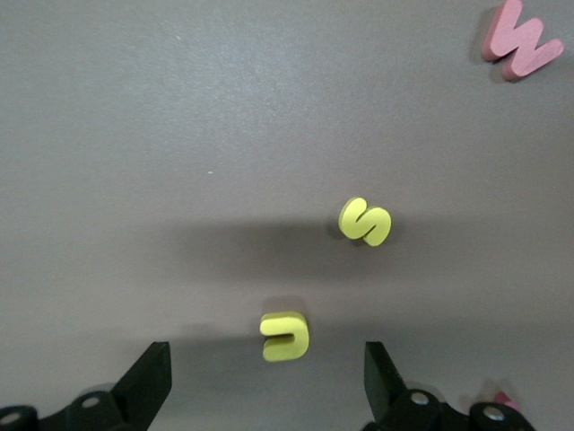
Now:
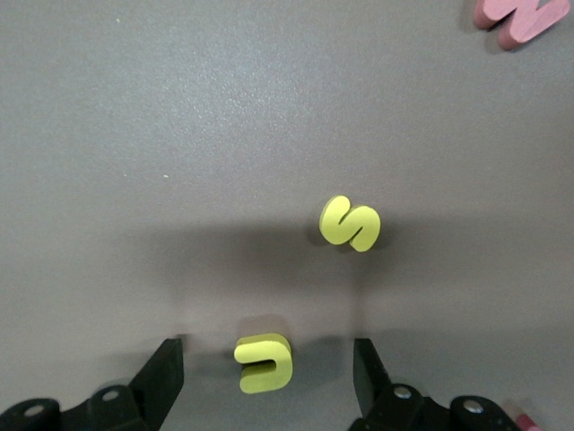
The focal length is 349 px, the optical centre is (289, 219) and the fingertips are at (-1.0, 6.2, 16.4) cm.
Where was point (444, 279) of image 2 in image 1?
[443, 273]
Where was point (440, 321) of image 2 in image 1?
[438, 309]
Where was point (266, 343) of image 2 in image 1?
[287, 320]
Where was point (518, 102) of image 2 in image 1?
[515, 126]
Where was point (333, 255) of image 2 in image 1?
[349, 247]
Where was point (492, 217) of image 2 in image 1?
[487, 222]
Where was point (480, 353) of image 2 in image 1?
[469, 339]
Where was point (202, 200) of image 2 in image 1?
[240, 195]
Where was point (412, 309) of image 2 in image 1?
[414, 297]
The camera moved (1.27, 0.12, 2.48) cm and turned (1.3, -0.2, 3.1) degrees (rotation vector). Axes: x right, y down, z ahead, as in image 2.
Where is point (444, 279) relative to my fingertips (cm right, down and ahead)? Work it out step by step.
Match in image 1: (443, 273)
Lens distortion: small
Without the rotation = (443, 273) rotated by (-1.3, 0.2, -3.1) degrees = (448, 273)
Disparity in y = 273 - 279 = -6 px, too small to triangulate
Estimated depth ≈ 15.5 cm
Right of the camera = (x - centre x) × depth / focal length = (444 - 289) × 15.5 / 349 = 6.9 cm
Down from the camera = (y - centre y) × depth / focal length = (279 - 219) × 15.5 / 349 = 2.7 cm
Offset = (right, down, depth) - fingertips = (6.9, 2.7, 15.5) - (-1.0, 6.2, 16.4) = (7.9, -3.5, -0.9) cm
Between the fingers? no
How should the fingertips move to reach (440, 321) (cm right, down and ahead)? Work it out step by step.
Match in image 1: (438, 309)
Lens distortion: small
Without the rotation = (438, 309) rotated by (-1.3, 0.2, -3.1) degrees = (445, 309)
Disparity in y = 309 - 321 = -12 px
Pixels from centre = 309 - 219 = 90 px
Depth = (focal length × move down - pixels from centre × move ahead) / disparity = (349 × 0.12 - 90 × 2.48) / (-12) = (41.88 - 223.2) / (-12) = -181.32 / (-12) = 15.1 cm
Right of the camera = (x - centre x) × depth / focal length = (440 - 289) × 15.1 / 349 = 6.5 cm
Down from the camera = (y - centre y) × depth / focal length = (321 - 219) × 15.1 / 349 = 4.4 cm
Offset = (right, down, depth) - fingertips = (6.5, 4.4, 15.1) - (-1.0, 6.2, 16.4) = (7.5, -1.8, -1.3) cm
Between the fingers? no
